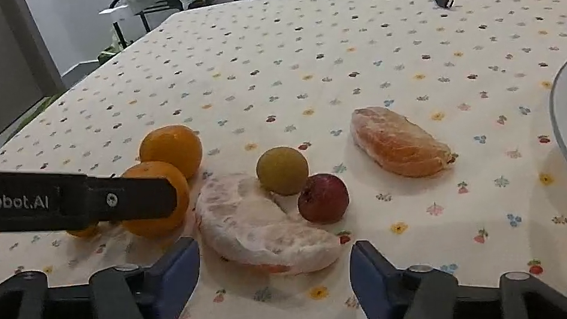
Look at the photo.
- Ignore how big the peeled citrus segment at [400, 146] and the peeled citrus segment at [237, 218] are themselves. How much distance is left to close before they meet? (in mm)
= 49
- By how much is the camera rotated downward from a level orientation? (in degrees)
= 36
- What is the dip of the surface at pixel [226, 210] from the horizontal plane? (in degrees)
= 18
